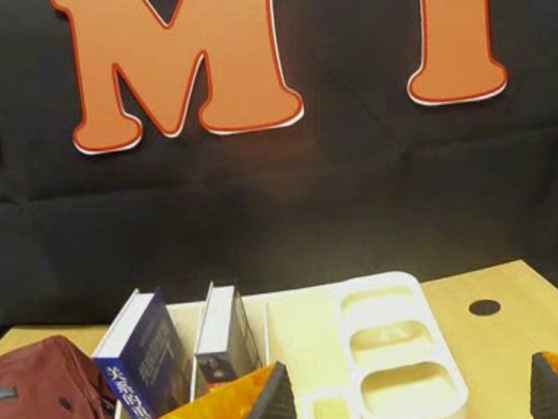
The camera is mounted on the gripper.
Distance (pixel [384, 122], pixel [169, 5]) (centimeters): 37.4
farther from lens, pixel [191, 26] or pixel [98, 218]: pixel [98, 218]
pixel [169, 5] range from camera (centimeters): 58.4
larger camera distance pixel [207, 272] or pixel [384, 122]: pixel [207, 272]
straight-line distance pixel [191, 26] to pixel [71, 9] (centimeters): 19.3
distance camera to pixel [499, 121] (centimeters): 67.4
